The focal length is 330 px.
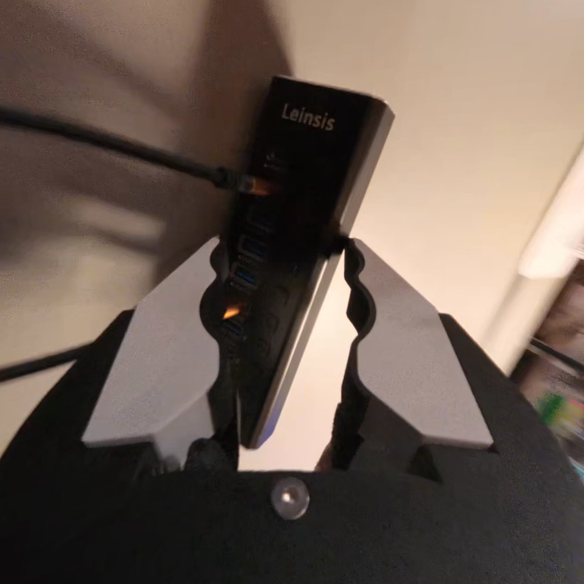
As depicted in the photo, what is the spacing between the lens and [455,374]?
78 millimetres

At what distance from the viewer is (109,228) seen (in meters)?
0.131

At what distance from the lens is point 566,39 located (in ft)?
0.784

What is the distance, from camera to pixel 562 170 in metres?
0.344

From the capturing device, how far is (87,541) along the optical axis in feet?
0.157

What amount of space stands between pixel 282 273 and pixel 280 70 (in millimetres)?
89

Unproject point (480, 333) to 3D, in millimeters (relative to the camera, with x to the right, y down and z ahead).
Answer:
(248, 51, 443)

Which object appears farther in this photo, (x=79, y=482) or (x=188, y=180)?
(x=188, y=180)

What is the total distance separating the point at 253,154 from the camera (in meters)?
0.137

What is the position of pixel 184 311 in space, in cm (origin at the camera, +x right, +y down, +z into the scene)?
(-3.0, 0.5, 9.3)

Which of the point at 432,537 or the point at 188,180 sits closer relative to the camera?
the point at 432,537

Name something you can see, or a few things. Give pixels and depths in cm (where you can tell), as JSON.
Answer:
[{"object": "long black usb hub", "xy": [305, 218], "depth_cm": 13.0}, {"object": "pale table", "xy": [429, 5], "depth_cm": 16.2}, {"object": "black cable", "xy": [110, 141]}]

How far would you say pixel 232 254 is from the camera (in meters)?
0.149

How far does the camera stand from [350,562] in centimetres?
4.7

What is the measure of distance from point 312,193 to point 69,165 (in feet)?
0.290

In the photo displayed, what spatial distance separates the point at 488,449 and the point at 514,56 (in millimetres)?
270

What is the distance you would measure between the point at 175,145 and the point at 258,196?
3.8cm
